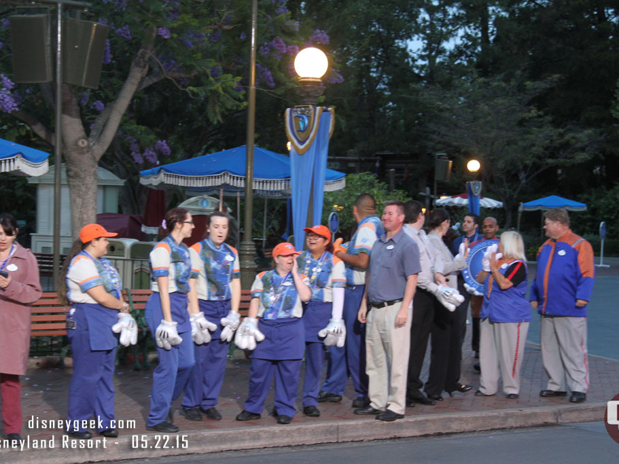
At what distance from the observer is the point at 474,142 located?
3152 cm

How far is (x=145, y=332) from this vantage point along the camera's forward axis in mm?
8882

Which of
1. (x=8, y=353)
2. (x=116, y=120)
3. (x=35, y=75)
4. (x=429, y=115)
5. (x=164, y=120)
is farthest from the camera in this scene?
(x=429, y=115)

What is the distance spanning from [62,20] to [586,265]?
21.4 feet

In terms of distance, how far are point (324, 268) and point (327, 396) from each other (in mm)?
1383

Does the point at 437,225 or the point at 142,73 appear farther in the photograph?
the point at 142,73

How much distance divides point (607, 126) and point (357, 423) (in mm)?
36263

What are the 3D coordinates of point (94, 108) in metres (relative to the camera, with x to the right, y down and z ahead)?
(-5.12, -2.94, 18.50)

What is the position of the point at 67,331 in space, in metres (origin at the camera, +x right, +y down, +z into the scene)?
(-1.78, 0.73, 5.72)

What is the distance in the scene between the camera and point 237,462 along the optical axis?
570 cm

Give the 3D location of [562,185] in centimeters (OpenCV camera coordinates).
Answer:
(1406, -261, 4285)

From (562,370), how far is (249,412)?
329 centimetres

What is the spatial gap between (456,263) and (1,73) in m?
8.37

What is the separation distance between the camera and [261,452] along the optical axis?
6049 millimetres

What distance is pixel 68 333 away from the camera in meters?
5.75

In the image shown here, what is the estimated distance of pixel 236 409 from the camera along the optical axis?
700cm

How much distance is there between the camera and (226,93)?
46.4 feet

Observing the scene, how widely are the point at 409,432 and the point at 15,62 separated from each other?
6.15m

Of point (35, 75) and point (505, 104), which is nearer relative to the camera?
point (35, 75)

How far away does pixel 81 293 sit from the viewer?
5690mm

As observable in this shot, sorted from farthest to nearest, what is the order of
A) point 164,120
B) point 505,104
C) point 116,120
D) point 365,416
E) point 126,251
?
1. point 505,104
2. point 164,120
3. point 126,251
4. point 116,120
5. point 365,416

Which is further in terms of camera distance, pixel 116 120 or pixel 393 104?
pixel 393 104

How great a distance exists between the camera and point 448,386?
7.81 metres
